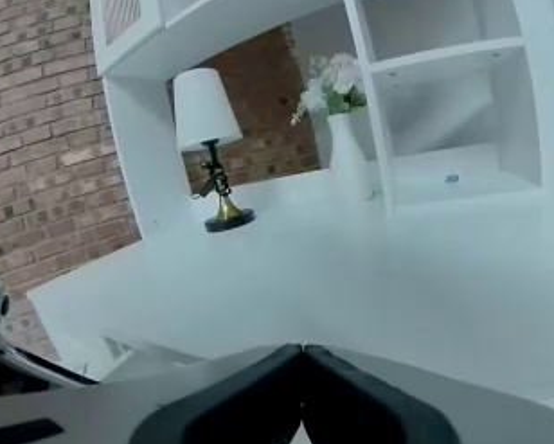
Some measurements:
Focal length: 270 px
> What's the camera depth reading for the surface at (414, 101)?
67.7 cm, roughly.
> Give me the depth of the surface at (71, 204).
I'd say 90.2 cm.
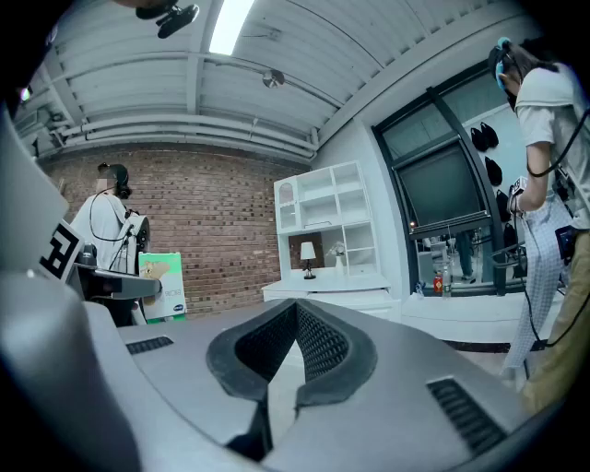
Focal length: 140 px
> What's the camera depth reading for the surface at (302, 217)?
153.3 cm, roughly.
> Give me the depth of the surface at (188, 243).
I'd say 128.8 cm.
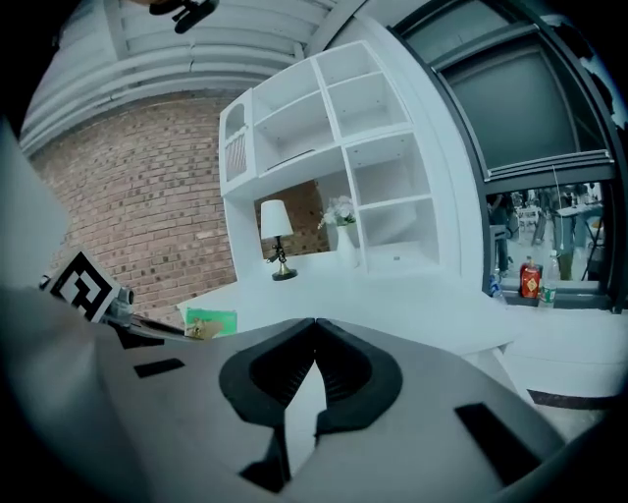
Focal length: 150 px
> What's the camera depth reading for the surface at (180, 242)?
83.0 cm, roughly.
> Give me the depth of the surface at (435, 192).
I'd say 39.6 cm.
